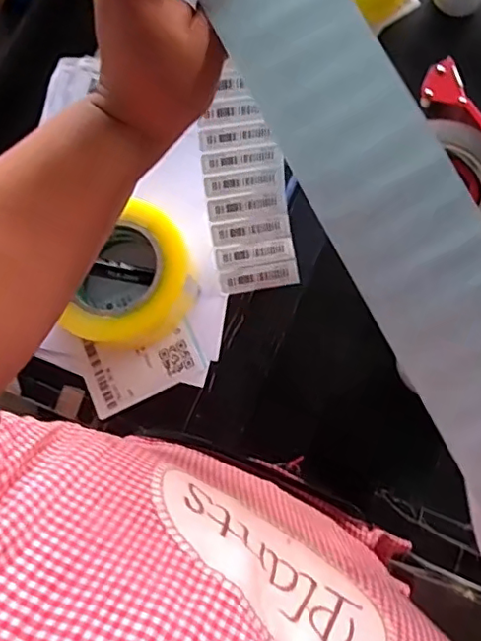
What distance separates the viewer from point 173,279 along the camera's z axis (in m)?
0.48

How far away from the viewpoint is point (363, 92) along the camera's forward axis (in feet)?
0.95

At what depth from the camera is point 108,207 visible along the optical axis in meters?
0.34

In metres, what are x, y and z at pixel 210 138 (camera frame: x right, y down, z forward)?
(-0.024, -0.148, 0.456)

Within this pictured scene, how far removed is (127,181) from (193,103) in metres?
0.06

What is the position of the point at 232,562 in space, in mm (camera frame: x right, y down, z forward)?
(-3, 101, 249)

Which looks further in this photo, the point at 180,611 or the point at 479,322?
the point at 479,322

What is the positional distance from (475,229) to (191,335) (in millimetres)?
295

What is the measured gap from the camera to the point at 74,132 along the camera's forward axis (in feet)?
1.04

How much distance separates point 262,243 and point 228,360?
10.9 cm

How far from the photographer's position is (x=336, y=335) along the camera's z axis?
496 millimetres

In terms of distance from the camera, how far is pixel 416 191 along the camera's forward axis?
0.28 m

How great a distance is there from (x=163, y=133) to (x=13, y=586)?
0.23m

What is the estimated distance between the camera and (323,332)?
49.8 centimetres

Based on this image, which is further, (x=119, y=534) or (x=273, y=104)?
(x=273, y=104)

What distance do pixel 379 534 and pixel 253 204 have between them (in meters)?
0.29

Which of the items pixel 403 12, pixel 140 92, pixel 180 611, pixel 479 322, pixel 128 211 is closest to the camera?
pixel 180 611

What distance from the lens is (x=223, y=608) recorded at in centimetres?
22.3

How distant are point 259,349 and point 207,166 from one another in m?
0.16

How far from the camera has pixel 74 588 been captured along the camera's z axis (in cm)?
21.0

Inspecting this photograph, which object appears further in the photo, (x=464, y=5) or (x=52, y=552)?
(x=464, y=5)

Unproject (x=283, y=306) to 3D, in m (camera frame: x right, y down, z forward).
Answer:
(0.039, -0.014, 0.508)

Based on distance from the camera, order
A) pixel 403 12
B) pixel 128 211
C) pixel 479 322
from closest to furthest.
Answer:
pixel 479 322
pixel 128 211
pixel 403 12
